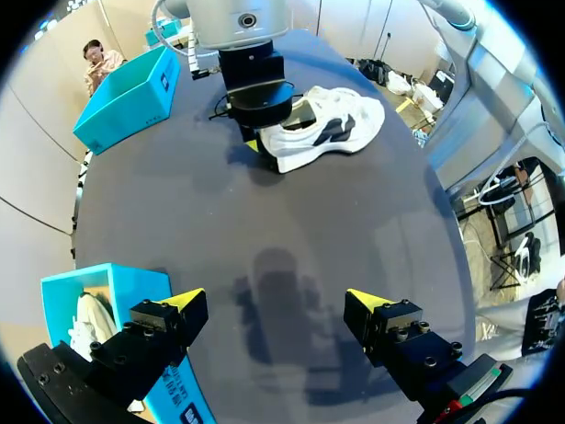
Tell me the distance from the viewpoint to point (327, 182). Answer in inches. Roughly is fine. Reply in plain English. Around 14in.
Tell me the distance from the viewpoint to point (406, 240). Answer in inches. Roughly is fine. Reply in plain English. Around 13in.
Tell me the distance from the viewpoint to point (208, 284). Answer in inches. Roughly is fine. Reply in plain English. Around 11in.
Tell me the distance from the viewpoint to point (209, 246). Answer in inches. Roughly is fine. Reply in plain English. Around 12in.
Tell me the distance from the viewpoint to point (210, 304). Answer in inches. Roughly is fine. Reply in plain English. Around 11in.
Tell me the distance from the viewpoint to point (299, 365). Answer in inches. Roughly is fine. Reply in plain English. Around 10in.
